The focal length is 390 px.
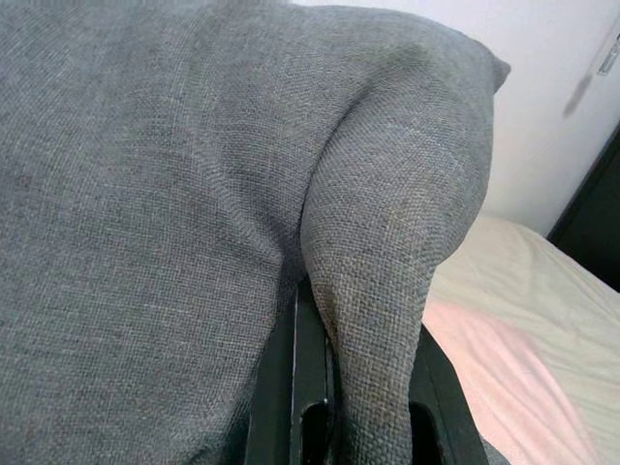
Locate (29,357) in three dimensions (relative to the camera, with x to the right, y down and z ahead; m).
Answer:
(-0.056, 0.026, 0.079)

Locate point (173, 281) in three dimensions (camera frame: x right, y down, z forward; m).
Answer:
(-0.031, 0.012, 0.092)

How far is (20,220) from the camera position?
0.088 metres

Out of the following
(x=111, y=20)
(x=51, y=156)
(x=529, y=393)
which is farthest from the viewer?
(x=529, y=393)

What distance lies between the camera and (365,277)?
0.234ft

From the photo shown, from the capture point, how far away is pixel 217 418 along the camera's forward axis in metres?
0.084

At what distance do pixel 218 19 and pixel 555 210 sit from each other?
41.88 inches

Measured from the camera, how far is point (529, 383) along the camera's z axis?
0.489 meters

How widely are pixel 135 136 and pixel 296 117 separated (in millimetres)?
41

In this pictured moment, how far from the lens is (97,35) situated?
115 millimetres

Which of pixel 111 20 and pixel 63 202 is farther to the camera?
pixel 111 20

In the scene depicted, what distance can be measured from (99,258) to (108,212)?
1.1cm

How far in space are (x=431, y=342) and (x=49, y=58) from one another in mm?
118

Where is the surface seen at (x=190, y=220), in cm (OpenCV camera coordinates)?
(-2.9, -0.2, 9.6)

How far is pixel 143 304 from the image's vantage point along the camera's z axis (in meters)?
0.088

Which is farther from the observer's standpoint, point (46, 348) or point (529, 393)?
point (529, 393)

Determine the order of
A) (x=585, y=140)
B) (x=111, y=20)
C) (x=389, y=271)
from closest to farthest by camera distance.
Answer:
(x=389, y=271)
(x=111, y=20)
(x=585, y=140)

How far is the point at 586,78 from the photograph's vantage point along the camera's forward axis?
85.5 cm

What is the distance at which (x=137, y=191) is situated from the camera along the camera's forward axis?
95 millimetres

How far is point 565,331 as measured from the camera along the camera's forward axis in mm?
652

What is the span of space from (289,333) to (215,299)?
0.082 ft

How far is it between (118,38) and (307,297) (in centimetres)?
9.5

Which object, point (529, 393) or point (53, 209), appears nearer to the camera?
point (53, 209)
